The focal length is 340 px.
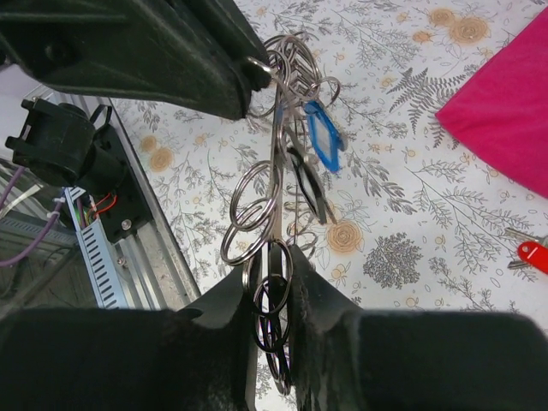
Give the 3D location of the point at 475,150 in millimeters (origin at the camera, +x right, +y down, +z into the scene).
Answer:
(218, -65, 365)

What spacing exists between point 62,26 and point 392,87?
404mm

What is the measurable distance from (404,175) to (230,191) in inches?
8.52

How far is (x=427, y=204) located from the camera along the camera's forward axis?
369mm

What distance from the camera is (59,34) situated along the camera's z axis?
10.3 cm

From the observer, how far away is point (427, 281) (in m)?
0.344

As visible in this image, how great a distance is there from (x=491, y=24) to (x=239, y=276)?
495 mm

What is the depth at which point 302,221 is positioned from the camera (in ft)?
1.321

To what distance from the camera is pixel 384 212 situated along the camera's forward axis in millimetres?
379

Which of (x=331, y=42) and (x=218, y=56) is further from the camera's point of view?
(x=331, y=42)

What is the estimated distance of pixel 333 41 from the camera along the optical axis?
1.567 ft

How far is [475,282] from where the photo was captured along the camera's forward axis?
0.332 m

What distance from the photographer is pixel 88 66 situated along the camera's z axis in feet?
0.350

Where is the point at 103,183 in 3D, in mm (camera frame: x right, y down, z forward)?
(-241, -36, 462)

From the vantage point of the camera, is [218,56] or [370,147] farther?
[370,147]

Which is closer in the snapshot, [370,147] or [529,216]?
[529,216]

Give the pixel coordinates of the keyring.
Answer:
[274,154]

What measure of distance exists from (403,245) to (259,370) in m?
0.206
